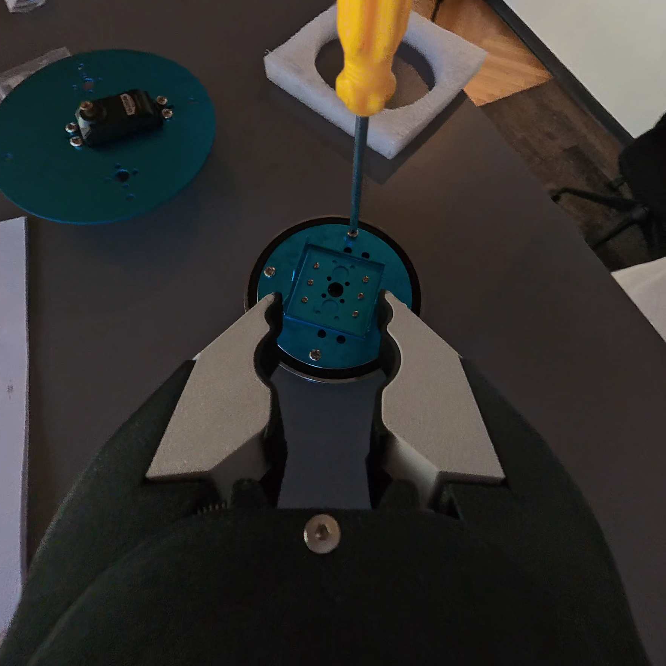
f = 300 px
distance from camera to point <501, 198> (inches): 7.9
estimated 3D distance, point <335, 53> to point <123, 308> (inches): 9.6
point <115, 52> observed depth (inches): 7.0
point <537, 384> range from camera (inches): 6.7
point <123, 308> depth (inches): 6.7
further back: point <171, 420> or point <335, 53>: point <335, 53>
